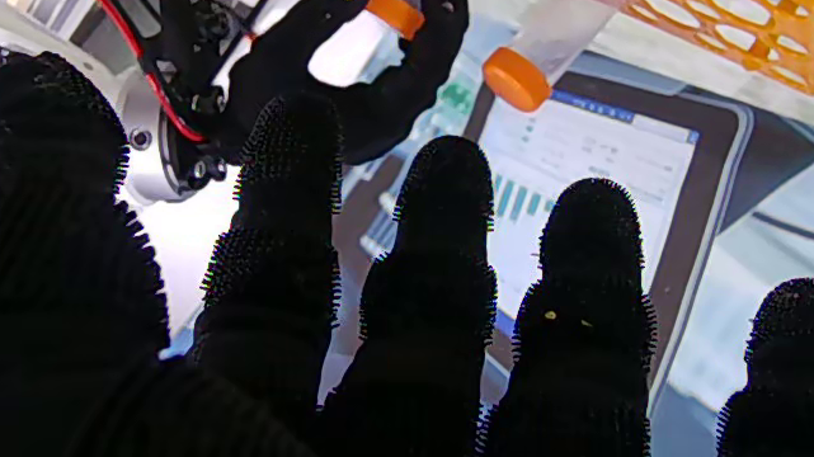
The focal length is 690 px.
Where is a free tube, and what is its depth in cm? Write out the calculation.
Location: (518, 80)
Edges: (522, 17), (575, 61)
Span in the image = √((575 - 522)² + (61 - 17)²) = 69 px
True span ≈ 3.3 cm
Distance = focal length × true span / span in the image = 690 × 3.3 / 69 = 33.0 cm
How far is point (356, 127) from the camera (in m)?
0.35
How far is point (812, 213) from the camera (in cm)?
63.5
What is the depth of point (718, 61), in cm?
52.8
